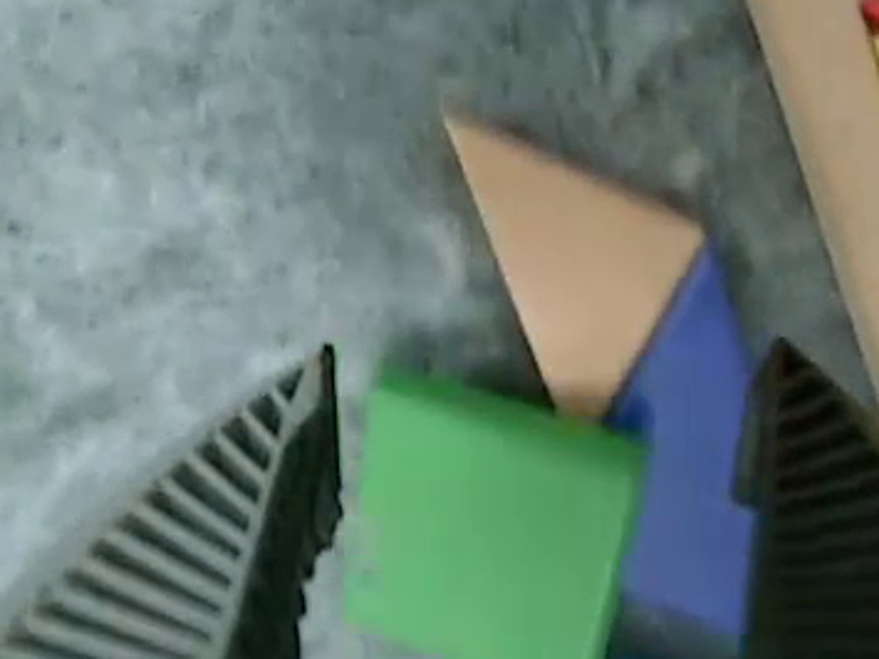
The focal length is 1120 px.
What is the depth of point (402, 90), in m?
0.14
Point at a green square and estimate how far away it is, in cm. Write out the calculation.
Position in the image: (498, 504)
Endpoints: (357, 506), (618, 571)
Apparent span = √((618 - 357)² + (571 - 506)²) = 269 px
Real span ≈ 3.4 cm
Depth = focal length × real span / apparent span = 1120 × 3.4 / 269 = 14.2 cm
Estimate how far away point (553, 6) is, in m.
0.13
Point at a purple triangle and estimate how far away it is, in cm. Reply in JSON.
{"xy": [687, 392], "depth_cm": 13.9}
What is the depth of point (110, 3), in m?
0.13
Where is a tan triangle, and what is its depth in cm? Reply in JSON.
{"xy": [593, 256], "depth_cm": 13.6}
